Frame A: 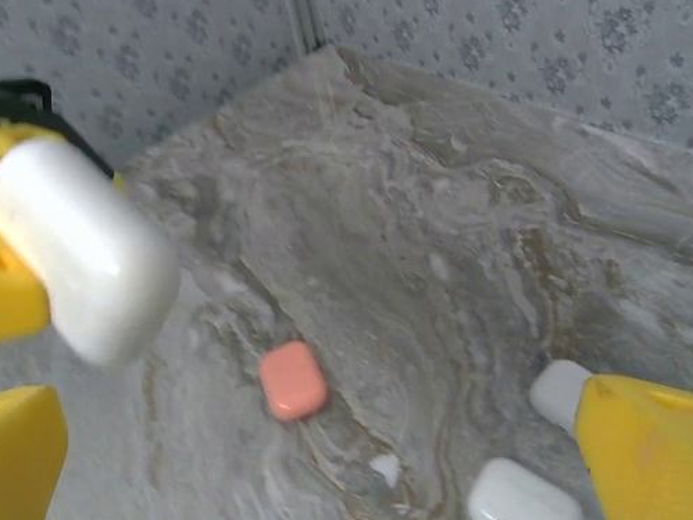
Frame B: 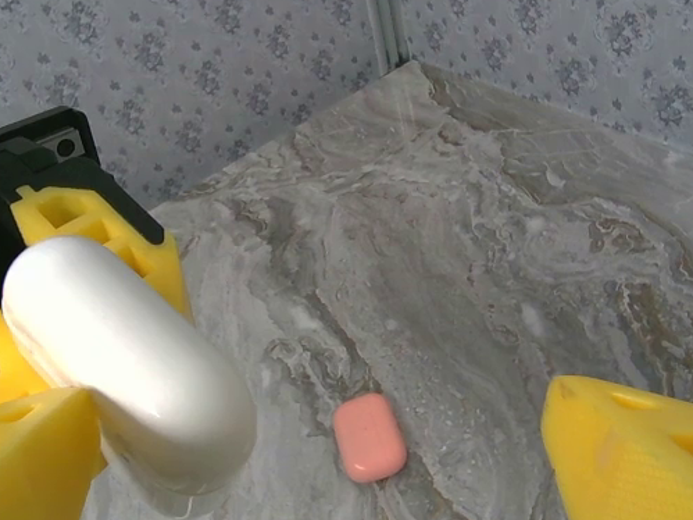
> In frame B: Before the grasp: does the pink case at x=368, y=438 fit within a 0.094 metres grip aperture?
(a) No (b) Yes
b
